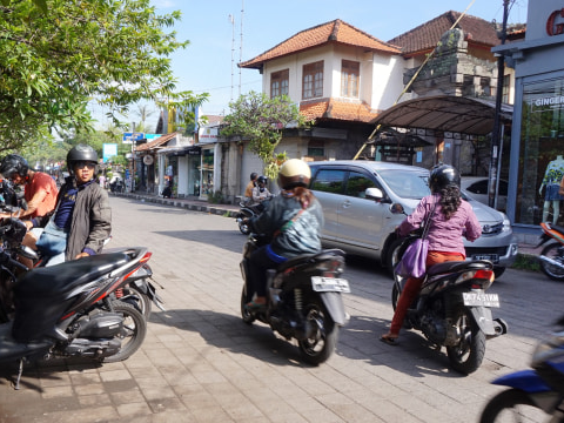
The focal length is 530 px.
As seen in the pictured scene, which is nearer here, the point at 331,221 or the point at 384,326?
the point at 384,326

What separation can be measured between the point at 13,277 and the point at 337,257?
8.39 ft

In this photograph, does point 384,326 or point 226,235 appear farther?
point 226,235

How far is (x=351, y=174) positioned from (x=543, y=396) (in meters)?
6.46

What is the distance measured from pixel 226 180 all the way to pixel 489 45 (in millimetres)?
13339

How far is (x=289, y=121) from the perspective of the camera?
66.7 ft

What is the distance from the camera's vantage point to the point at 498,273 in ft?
25.4

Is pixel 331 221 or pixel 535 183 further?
pixel 535 183

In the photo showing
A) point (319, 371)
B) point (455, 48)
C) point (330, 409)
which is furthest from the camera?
point (455, 48)

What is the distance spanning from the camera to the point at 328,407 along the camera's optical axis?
3.37m

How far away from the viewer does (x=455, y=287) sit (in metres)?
4.09

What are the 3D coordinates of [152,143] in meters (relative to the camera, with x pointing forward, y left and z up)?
(39.06, 9.65, 5.02)

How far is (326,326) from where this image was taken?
3943 mm

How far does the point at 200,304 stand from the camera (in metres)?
5.92

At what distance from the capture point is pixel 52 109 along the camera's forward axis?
8.41 m

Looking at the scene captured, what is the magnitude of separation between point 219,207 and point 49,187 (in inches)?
682

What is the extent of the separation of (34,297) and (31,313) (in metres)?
0.10

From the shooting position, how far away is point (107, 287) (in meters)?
3.61

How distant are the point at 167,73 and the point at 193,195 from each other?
26.2 meters

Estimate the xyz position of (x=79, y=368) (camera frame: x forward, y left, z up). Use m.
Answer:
(3.87, 1.50, -1.16)

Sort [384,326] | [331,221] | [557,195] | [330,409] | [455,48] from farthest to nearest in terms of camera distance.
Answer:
[455,48]
[557,195]
[331,221]
[384,326]
[330,409]

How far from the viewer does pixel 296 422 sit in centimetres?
313

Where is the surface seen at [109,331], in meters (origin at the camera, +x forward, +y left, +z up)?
(3.64, 1.20, -0.84)
